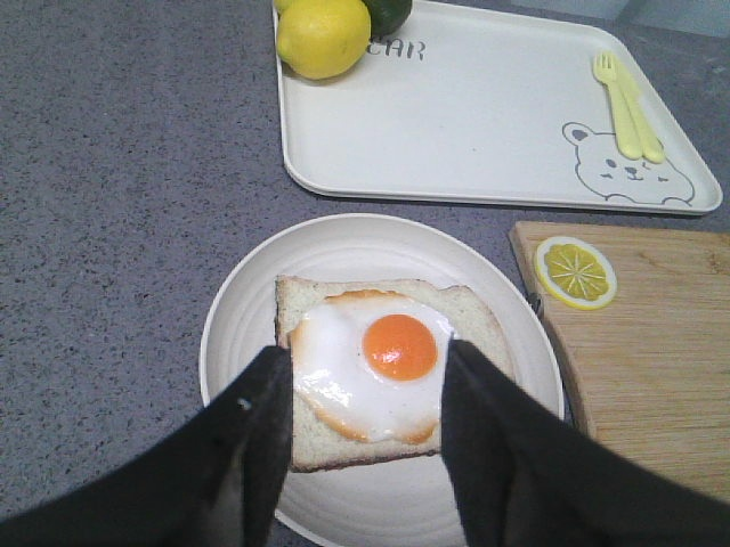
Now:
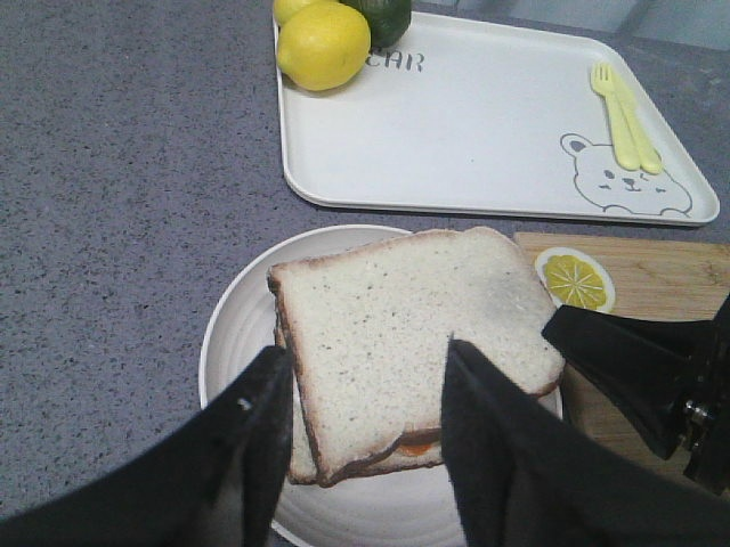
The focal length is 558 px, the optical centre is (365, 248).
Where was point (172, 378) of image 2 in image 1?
[173, 367]
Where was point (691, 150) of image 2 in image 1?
[694, 139]
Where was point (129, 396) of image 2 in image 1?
[130, 384]
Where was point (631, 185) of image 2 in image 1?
[633, 174]
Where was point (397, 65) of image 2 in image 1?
[398, 53]
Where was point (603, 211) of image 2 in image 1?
[605, 200]
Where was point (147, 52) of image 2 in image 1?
[146, 41]
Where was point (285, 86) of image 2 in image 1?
[285, 74]
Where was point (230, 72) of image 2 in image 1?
[230, 60]
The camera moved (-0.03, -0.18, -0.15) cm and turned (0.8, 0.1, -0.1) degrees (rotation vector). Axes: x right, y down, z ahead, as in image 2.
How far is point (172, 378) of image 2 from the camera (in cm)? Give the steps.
In image 1: (173, 367)
Lens distortion: small
Corrected for the turn = (173, 367) rotated by (-0.8, -0.1, 0.1) degrees = (171, 375)
Shift in y = 375 - 378 = -3 px, too small to triangulate
Depth by eye ≈ 30.0 cm
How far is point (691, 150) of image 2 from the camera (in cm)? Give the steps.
In image 1: (694, 139)
Lens distortion: small
Corrected for the turn = (694, 139) rotated by (-0.8, -0.1, 0.1) degrees = (692, 148)
Shift in y = 148 - 150 = -2 px, too small to triangulate
Depth by eye ≈ 55.2 cm
